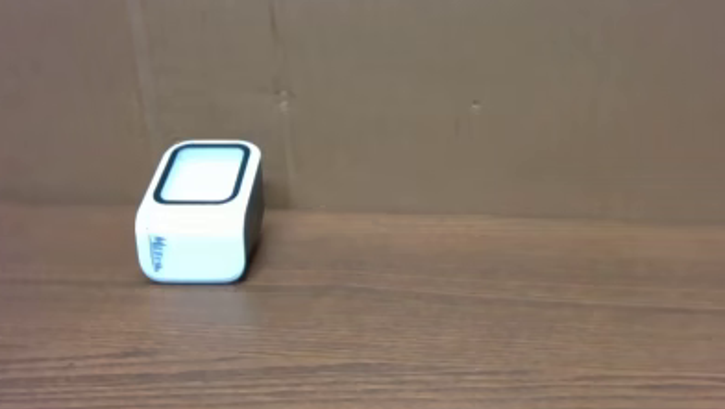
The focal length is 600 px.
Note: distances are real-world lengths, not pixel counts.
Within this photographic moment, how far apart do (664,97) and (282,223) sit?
40.0cm

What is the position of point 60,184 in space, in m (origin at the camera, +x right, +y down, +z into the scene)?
(-0.338, -0.022, 0.703)

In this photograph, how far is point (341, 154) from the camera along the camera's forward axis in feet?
2.086

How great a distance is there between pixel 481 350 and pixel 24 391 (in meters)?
0.304

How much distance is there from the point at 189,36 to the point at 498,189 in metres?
0.345

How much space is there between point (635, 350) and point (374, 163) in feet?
1.060

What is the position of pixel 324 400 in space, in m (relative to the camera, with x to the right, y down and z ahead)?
(-0.024, 0.124, 0.377)

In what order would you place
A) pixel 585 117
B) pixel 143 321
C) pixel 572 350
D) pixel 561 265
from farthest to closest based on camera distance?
pixel 585 117, pixel 561 265, pixel 143 321, pixel 572 350

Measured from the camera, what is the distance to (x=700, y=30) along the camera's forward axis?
0.532 m

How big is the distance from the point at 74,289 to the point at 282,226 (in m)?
0.197

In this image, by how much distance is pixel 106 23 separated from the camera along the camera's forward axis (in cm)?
62.1

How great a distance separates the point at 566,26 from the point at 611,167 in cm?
14.8

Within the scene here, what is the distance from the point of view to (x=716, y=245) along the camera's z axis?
1.821 feet

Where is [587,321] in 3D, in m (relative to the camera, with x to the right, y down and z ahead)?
(0.174, 0.090, 0.447)

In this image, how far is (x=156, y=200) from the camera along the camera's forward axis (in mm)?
518

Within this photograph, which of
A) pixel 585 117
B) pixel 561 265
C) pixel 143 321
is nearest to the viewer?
pixel 143 321

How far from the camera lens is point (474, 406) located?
1.197 feet

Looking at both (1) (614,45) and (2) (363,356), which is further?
(1) (614,45)

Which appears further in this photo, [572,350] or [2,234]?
[2,234]

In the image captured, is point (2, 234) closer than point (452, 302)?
No

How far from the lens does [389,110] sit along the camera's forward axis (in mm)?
609

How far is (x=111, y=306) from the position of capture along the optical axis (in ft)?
1.615

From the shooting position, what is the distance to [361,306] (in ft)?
1.571
